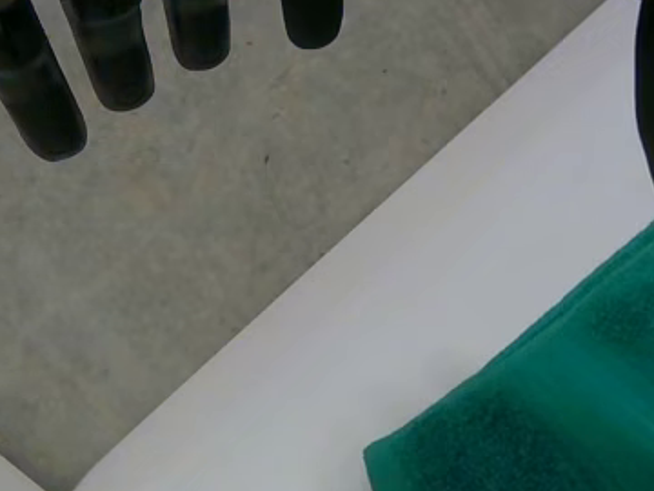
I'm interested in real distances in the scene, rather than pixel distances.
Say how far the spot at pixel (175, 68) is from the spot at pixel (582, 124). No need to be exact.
~0.34 m.
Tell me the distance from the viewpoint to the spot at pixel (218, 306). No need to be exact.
~0.66 m.
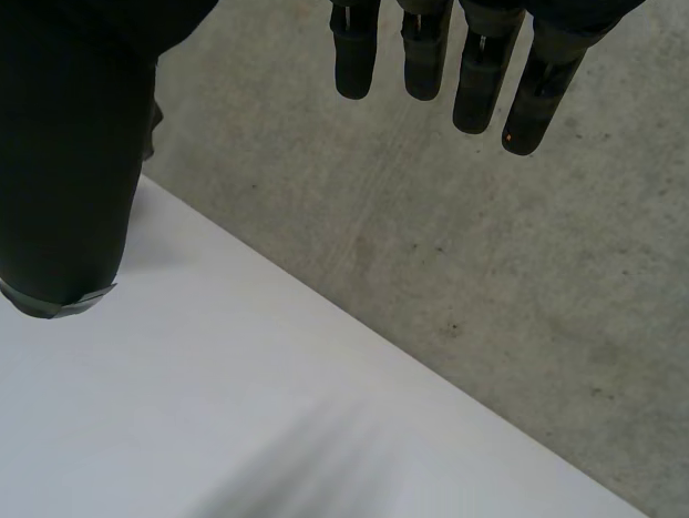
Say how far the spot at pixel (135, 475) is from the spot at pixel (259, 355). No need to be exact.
~0.21 m.
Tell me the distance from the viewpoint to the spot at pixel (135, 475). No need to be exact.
~0.29 m.
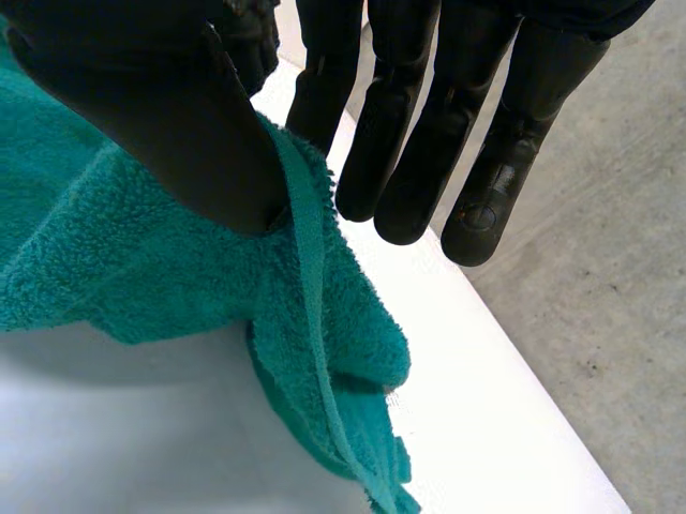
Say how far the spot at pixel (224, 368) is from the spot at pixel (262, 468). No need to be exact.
~0.06 m.
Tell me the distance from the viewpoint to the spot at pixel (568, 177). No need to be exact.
~0.64 m.
